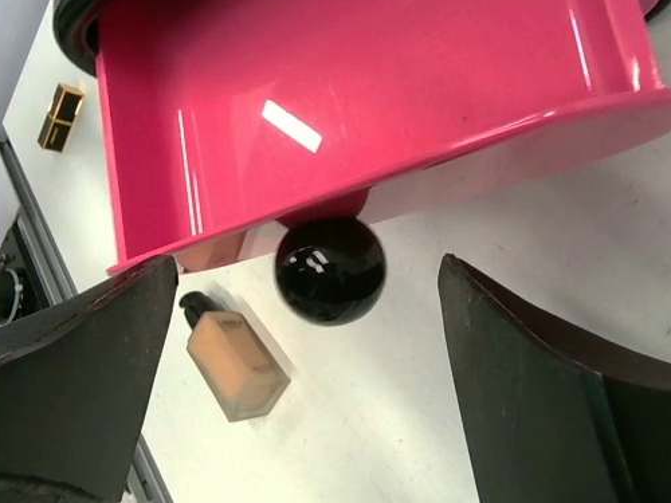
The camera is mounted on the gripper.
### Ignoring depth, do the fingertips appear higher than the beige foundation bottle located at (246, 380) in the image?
yes

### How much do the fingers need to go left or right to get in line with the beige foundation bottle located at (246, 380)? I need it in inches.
left: 1.7

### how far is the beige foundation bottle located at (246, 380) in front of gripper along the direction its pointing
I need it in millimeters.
38

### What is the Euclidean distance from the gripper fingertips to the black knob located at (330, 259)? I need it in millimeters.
11

